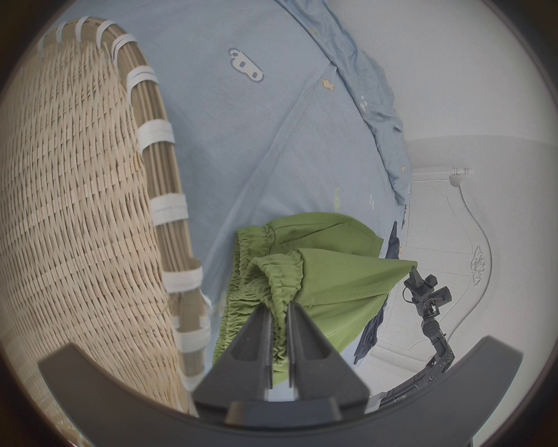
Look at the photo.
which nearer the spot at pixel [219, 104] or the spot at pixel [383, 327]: the spot at pixel [219, 104]
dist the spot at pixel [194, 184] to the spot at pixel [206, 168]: 16 millimeters
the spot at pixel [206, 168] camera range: 109 millimeters
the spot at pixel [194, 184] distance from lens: 104 millimeters
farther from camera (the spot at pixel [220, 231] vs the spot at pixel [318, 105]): the spot at pixel [318, 105]
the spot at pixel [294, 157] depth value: 173 millimeters
